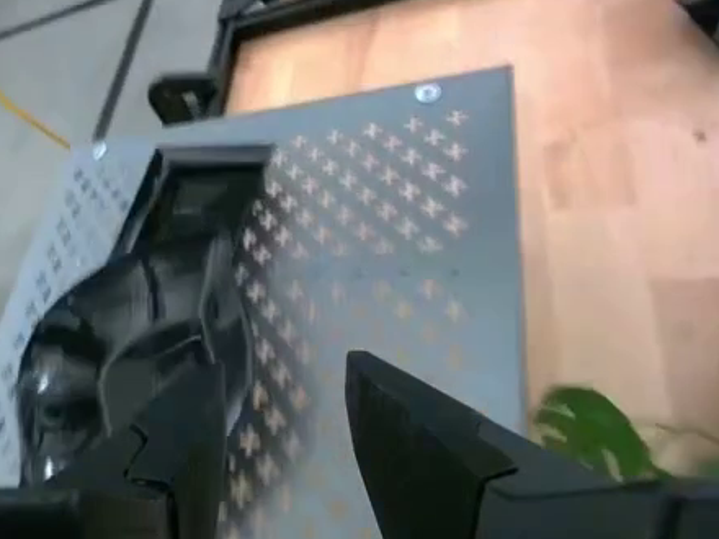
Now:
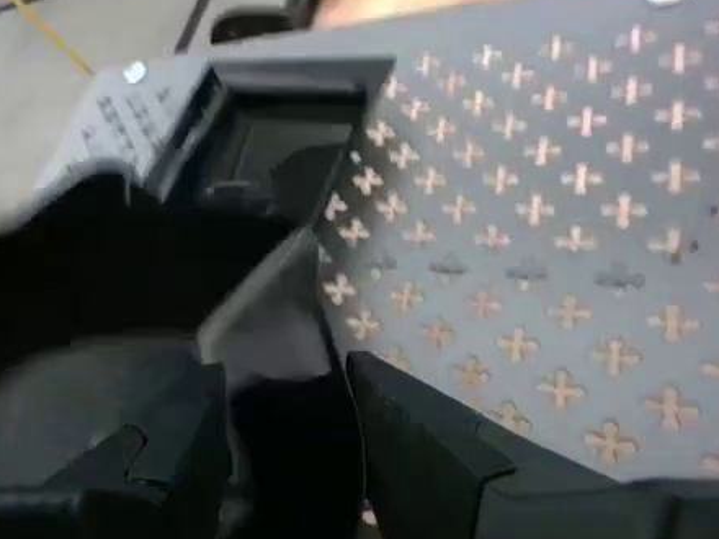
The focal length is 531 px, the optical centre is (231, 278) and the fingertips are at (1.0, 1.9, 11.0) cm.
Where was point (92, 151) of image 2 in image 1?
[74, 213]
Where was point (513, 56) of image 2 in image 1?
[349, 136]
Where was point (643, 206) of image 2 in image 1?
[417, 226]
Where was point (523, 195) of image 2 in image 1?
[357, 224]
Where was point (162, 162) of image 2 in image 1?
[131, 220]
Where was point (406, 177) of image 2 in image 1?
[290, 217]
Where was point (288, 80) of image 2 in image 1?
[212, 156]
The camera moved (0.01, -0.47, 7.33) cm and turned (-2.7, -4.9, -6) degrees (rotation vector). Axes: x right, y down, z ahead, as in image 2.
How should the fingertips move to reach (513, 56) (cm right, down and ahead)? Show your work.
Same point in image 1: (349, 136)
Lens distortion: small
With the camera's turn undone = (349, 136) rotated by (2.7, 4.9, 6) degrees = (416, 121)
Disparity in x = 416 - 513 = -97 px
Pixels from centre = 416 - 231 = 185 px
Depth = (focal length * move right - pixels from centre * move ahead) / disparity = (531 * 0.01 - 185 * 7.33) / (-97) = (5.31 - 1356.05) / (-97) = -1350.74 / (-97) = 13.9 cm
Right of the camera = (x - centre x) * depth / focal length = (513 - 231) * 13.9 / 531 = 7.4 cm
Down from the camera = (y - centre y) * depth / focal length = (56 - 278) * 13.9 / 531 = -5.8 cm
Offset = (right, down, depth) - fingertips = (7.4, -5.8, 13.9) - (1.0, 1.9, 11.0) = (6.4, -7.7, 2.9) cm
Is that point where the fingertips would close? no
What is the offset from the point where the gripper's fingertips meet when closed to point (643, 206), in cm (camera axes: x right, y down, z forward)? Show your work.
Same point in image 1: (417, 226)
Lens distortion: small
With the camera's turn undone = (417, 226) rotated by (2.7, 4.9, 6) degrees = (477, 221)
Disparity in x = 477 - 643 = -166 px
Pixels from centre = 477 - 231 = 246 px
Depth = (focal length * move right - pixels from centre * move ahead) / disparity = (531 * 0.01 - 246 * 7.33) / (-166) = (5.31 - 1803.18) / (-166) = -1797.87 / (-166) = 10.8 cm
Right of the camera = (x - centre x) * depth / focal length = (643 - 231) * 10.8 / 531 = 8.4 cm
Down from the camera = (y - centre y) * depth / focal length = (206 - 278) * 10.8 / 531 = -1.5 cm
Offset = (right, down, depth) - fingertips = (8.4, -1.5, 10.8) - (1.0, 1.9, 11.0) = (7.4, -3.4, -0.2) cm
Is that point where the fingertips would close? no
